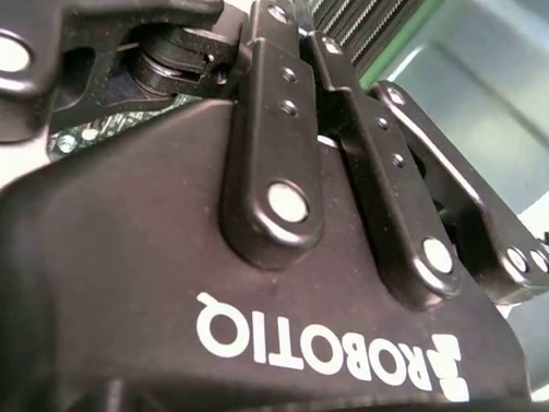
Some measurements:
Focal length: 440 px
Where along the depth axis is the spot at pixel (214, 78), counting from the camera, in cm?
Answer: 12.5 centimeters.
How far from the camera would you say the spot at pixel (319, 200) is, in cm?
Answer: 7.7 centimeters.
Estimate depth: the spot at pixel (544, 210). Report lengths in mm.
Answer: 132 millimeters.
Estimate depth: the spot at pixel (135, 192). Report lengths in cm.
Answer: 6.8 centimeters.
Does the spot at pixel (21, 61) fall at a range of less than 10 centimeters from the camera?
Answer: Yep.
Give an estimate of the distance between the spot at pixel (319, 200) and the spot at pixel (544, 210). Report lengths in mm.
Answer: 93 millimeters.
